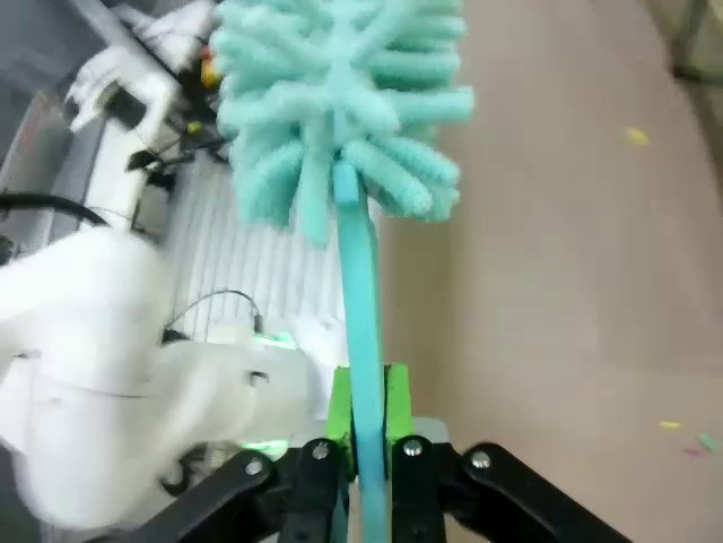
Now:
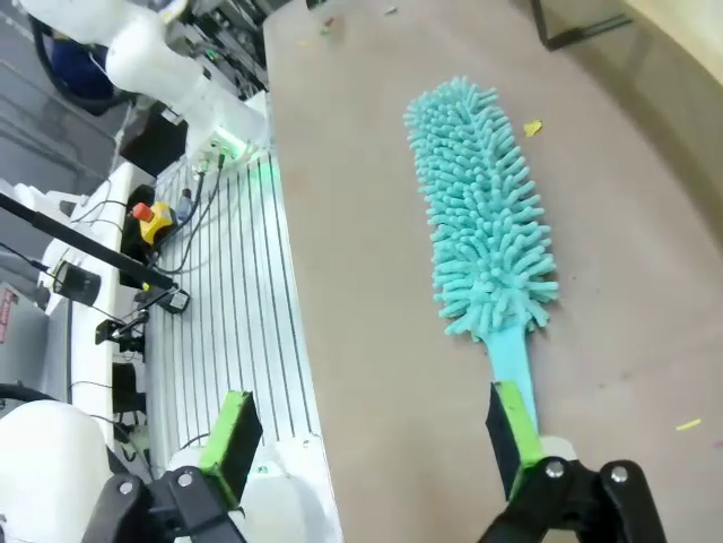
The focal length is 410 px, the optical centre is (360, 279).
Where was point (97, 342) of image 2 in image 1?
[127, 170]
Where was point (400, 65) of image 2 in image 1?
[533, 21]
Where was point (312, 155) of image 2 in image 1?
hidden
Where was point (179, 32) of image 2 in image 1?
out of view
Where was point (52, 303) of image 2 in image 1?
[80, 121]
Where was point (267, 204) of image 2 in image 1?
hidden
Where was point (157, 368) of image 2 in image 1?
[183, 211]
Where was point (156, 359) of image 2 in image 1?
[184, 202]
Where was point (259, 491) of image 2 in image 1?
[277, 361]
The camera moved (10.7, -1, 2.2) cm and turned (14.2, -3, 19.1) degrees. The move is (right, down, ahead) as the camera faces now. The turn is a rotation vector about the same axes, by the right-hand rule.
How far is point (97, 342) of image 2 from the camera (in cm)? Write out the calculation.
Same point in image 1: (127, 170)
Lens distortion: too large to triangulate
Depth by eye ≈ 73.6 cm
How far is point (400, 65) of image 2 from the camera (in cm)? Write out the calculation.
Same point in image 1: (533, 21)
Lens distortion: too large to triangulate
Depth by eye ≈ 53.8 cm
